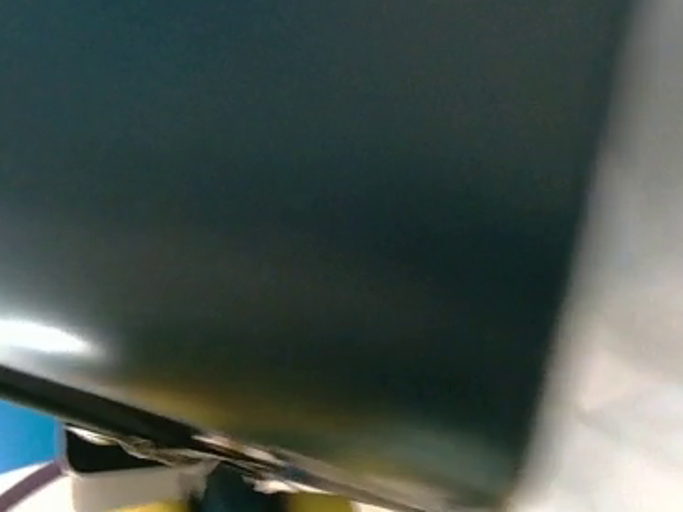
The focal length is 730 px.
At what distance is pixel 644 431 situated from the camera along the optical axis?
22.9cm

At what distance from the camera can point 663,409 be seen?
215mm

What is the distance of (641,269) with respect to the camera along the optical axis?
208mm

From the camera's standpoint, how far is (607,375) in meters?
0.24

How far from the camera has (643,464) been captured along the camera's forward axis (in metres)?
0.23

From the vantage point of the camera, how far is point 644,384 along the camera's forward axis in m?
0.22

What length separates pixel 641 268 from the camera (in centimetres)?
20.8

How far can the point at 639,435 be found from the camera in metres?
0.23

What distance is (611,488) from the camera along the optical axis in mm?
260
